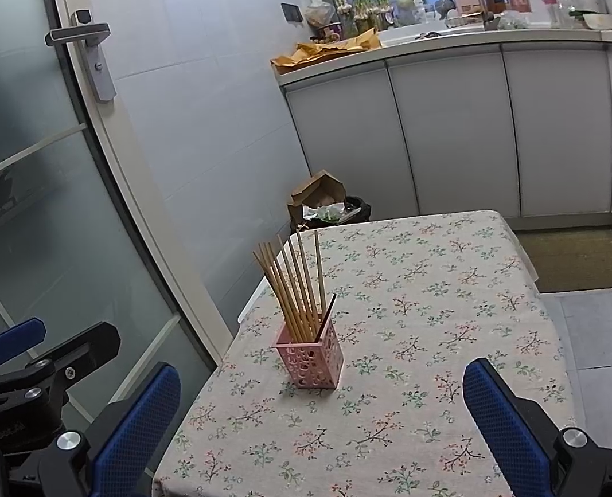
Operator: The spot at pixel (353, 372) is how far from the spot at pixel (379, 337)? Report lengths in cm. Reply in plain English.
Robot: The distance of the spot at pixel (379, 337) from the spot at pixel (353, 372) is about 8.6 centimeters.
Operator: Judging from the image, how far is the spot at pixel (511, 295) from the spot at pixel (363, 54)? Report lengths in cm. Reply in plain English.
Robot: The distance separating the spot at pixel (511, 295) and the spot at pixel (363, 54) is roughly 92.0 centimeters.
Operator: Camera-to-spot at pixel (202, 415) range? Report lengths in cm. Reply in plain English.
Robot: The camera sees the spot at pixel (202, 415) at a depth of 52.7 centimeters.
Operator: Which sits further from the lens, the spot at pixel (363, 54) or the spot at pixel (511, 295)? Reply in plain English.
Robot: For the spot at pixel (511, 295) versus the spot at pixel (363, 54), the deeper object is the spot at pixel (363, 54).
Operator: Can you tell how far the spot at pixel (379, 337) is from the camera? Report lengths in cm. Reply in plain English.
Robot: Seen from the camera, the spot at pixel (379, 337) lies at a depth of 58.8 centimeters.
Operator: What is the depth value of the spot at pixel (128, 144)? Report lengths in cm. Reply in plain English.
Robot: The picture puts the spot at pixel (128, 144) at a depth of 51.2 centimeters.
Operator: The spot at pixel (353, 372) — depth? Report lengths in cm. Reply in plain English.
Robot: The spot at pixel (353, 372) appears at a camera distance of 53.5 centimeters.
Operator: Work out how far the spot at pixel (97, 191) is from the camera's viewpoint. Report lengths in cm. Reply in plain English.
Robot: The range from the camera to the spot at pixel (97, 191) is 47.7 centimeters.
